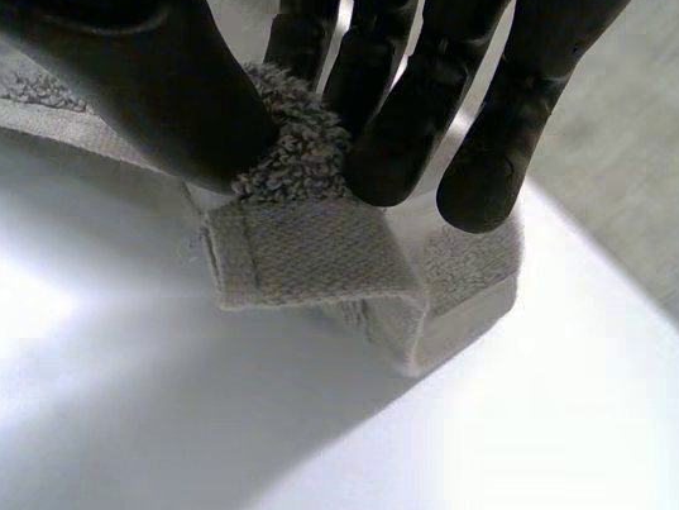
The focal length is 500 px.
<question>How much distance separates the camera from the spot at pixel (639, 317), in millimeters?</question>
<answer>490</answer>
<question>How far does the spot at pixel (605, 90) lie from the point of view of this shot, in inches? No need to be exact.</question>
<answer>21</answer>
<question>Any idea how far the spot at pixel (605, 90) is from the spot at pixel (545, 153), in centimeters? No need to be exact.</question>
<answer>9</answer>
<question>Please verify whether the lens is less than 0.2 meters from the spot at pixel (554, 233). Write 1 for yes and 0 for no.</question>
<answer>0</answer>
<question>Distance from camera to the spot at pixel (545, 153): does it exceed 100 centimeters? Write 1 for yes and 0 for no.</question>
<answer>0</answer>
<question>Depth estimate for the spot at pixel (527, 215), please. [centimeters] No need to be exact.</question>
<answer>50</answer>
